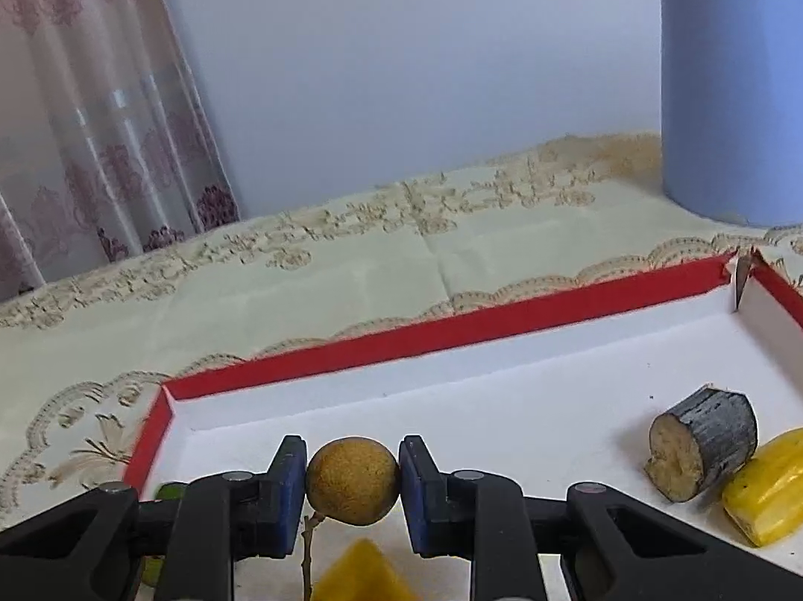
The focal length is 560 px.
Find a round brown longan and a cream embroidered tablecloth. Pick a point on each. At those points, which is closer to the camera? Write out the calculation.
Round brown longan: pixel (352, 482), depth: about 12.6 cm
Cream embroidered tablecloth: pixel (282, 266), depth: about 43.6 cm
Comparison: 12.6 < 43.6
Answer: round brown longan
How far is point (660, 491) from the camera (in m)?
0.184
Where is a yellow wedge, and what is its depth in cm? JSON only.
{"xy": [360, 576], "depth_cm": 16.6}
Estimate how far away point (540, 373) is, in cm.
25.7
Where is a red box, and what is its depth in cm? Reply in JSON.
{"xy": [430, 326], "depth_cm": 26.3}
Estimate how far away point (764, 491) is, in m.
0.145
